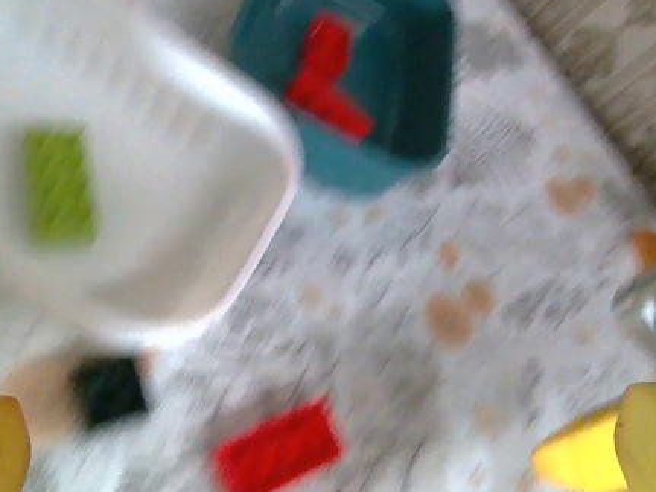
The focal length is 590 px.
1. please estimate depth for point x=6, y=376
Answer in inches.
Around 10.8 in.
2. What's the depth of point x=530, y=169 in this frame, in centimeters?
Around 55.6 cm.
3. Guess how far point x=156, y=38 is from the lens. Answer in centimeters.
Around 32.6 cm.
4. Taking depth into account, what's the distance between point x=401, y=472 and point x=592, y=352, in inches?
Around 8.5 in.
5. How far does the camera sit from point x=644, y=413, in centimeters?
Around 9.0 cm.
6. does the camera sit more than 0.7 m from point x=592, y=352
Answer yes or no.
No.
